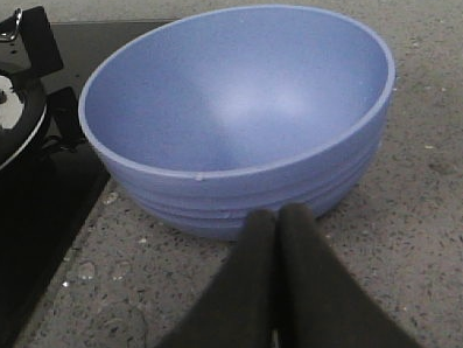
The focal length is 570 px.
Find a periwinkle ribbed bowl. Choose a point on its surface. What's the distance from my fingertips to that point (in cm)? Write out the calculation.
Where the fingertips would meet: at (283, 249), depth: about 11.7 cm
Periwinkle ribbed bowl: at (230, 112), depth: about 34.5 cm
Forward = object depth - fingertip depth = 34.5 - 11.7 = 22.8 cm
Right of the fingertips: about -3.1 cm
Down from the fingertips: about -2.1 cm
Straight-line distance = sqrt(forward^2 + right^2 + down^2) = sqrt(22.8^2 + (-3.1)^2 + (-2.1)^2) = 23.1 cm
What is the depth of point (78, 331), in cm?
24.8
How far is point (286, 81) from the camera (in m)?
0.341
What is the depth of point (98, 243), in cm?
29.0
